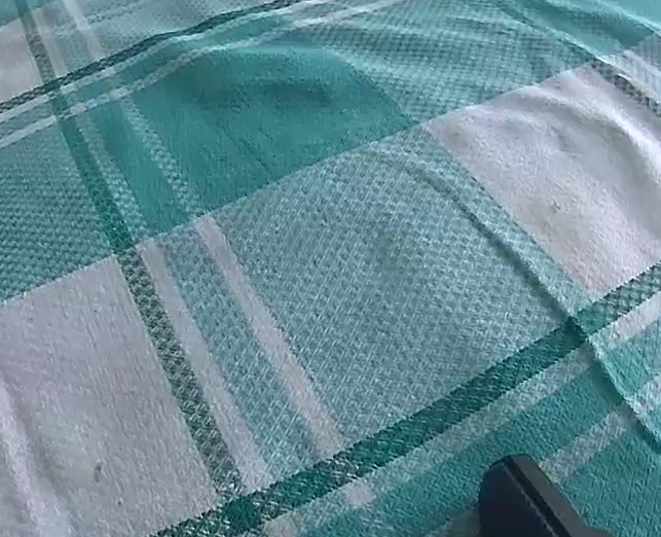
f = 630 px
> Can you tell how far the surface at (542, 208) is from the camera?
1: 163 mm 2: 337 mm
1: 163 mm
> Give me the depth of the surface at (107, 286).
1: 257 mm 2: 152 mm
2: 152 mm
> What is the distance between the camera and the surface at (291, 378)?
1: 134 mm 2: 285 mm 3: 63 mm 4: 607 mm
1: 134 mm
